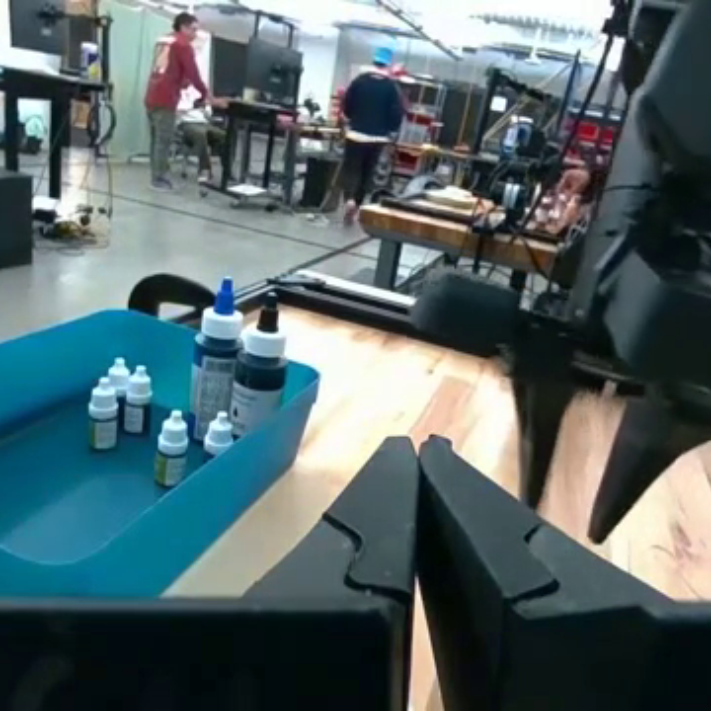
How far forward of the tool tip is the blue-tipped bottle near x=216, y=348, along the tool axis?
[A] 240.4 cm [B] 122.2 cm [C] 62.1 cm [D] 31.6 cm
[D]
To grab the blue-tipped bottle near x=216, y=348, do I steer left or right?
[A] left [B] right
[A]
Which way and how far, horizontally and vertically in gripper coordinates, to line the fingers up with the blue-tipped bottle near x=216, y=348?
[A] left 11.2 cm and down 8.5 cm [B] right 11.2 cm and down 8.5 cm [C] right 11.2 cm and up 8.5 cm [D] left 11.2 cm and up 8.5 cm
[A]
